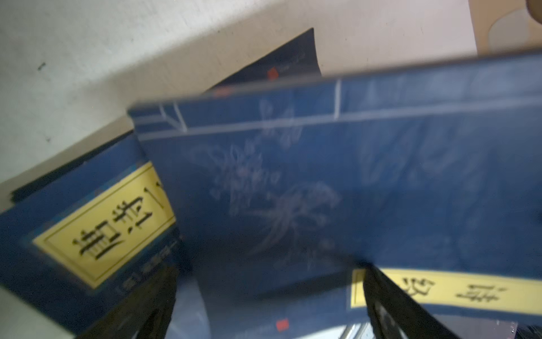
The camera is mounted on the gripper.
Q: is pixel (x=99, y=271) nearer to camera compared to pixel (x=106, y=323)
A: Nope.
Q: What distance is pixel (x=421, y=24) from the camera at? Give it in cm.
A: Its depth is about 23.8 cm.
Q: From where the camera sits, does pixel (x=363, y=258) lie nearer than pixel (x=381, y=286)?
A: Nope.
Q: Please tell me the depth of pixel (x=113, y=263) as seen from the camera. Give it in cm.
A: About 8.5 cm from the camera.
